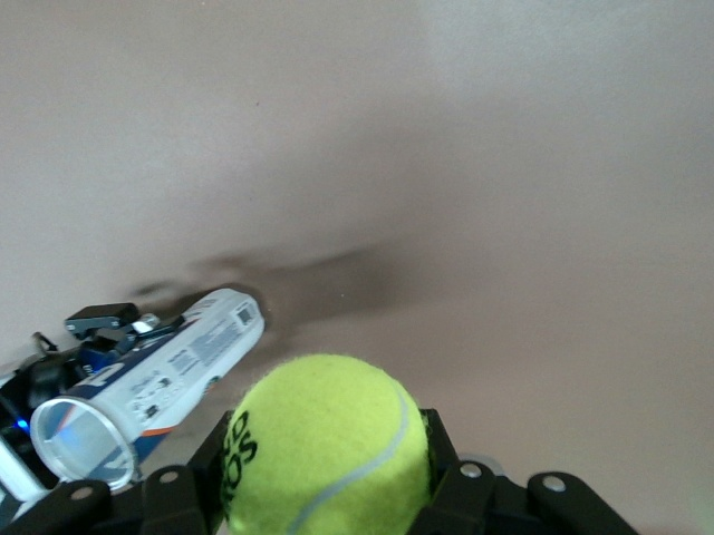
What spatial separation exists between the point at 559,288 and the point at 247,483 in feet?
1.20

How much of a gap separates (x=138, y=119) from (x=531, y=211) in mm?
379

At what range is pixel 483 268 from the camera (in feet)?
1.34

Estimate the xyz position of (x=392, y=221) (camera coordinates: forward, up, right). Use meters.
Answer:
(0.406, 0.045, 0.031)

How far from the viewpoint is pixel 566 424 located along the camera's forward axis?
461mm

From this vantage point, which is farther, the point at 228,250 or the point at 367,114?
the point at 228,250

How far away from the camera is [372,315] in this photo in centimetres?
45.4

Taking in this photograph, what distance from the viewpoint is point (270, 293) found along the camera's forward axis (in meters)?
0.47

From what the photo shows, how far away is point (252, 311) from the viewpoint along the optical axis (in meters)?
0.43

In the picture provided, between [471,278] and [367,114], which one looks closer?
[367,114]

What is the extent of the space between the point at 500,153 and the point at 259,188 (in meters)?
0.23

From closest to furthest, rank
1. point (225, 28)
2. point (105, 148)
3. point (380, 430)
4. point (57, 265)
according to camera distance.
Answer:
1. point (380, 430)
2. point (225, 28)
3. point (105, 148)
4. point (57, 265)

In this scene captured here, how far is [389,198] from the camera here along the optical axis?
1.305 ft

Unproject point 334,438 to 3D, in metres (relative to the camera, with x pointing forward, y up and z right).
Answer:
(0.102, -0.040, -0.006)

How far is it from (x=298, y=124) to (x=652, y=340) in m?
0.38

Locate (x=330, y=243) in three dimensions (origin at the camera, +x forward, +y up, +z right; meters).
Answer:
(0.430, 0.026, -0.028)

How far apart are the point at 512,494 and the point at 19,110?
55.5cm

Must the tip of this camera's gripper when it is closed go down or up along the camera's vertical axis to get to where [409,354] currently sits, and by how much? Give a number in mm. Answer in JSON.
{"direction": "down", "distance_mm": 33}

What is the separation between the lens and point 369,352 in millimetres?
475

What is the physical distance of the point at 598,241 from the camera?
0.37 m

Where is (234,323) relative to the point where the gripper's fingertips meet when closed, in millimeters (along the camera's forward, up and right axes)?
(240, 9, -106)

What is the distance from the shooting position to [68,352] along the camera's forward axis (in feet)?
1.23

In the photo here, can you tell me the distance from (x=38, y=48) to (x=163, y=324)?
29.4cm

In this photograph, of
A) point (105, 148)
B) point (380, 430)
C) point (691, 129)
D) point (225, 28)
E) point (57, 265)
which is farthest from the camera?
point (57, 265)

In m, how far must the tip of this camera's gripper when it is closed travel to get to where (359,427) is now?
0.06

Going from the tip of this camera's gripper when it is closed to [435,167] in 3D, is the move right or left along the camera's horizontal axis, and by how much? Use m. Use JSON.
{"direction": "right", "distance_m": 0.077}

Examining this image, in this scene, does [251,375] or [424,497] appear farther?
[251,375]
